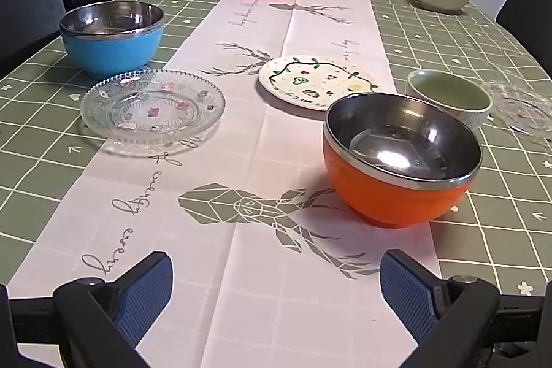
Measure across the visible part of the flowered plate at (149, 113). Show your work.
Physical size ~ 14.7 cm
Edges: (85, 123), (224, 98)
Apparent size = sqrt((224 - 85)**2 + (123 - 98)**2) = 141 px
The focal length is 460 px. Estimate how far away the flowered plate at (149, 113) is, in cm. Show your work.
Distance from the camera = focal length * physical size / apparent size = 460 * 14.7 / 141 = 48.0 cm
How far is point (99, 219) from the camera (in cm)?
33.4
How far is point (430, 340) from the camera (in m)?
0.074
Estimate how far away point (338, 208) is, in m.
0.377
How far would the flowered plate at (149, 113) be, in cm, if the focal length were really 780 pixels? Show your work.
Distance from the camera = focal length * physical size / apparent size = 780 * 14.7 / 141 = 81.3 cm
